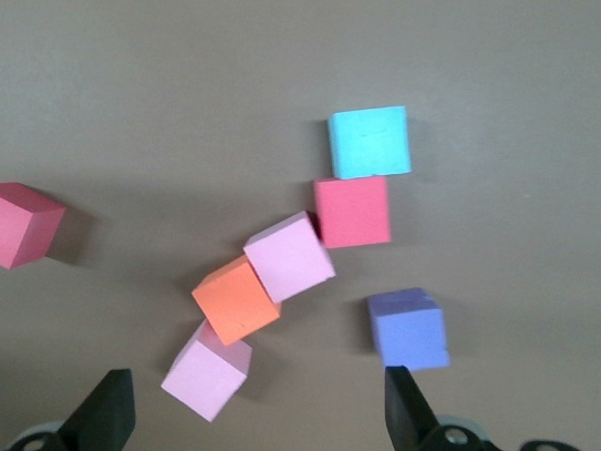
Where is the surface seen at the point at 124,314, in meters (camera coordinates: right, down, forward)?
(-0.190, 0.096, 0.458)

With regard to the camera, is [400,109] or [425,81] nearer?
[400,109]

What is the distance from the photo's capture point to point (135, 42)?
414 millimetres

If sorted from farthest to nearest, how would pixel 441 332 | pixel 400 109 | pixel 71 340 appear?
pixel 71 340
pixel 441 332
pixel 400 109

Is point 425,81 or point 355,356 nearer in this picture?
point 425,81

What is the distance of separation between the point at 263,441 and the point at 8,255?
0.327m

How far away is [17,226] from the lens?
381 millimetres

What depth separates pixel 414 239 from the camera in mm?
446

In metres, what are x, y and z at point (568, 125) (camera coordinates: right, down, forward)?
(0.266, -0.099, 0.427)

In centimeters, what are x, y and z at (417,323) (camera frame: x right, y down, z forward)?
(10.8, 9.0, 39.9)

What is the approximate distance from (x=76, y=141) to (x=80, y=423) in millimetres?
385

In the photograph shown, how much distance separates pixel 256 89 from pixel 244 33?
54 mm

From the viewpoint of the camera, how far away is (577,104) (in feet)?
1.392

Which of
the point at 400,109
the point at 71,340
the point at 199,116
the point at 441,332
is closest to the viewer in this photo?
the point at 400,109

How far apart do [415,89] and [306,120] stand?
112 mm

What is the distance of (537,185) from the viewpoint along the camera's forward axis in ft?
1.432

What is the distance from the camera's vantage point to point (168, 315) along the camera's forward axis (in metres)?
0.458

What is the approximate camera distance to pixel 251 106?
42.4 centimetres

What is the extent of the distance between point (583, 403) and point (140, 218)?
1.691ft

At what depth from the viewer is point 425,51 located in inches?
16.39

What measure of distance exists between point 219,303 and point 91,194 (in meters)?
0.182

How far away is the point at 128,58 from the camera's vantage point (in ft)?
1.364

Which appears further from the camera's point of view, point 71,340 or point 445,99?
point 71,340
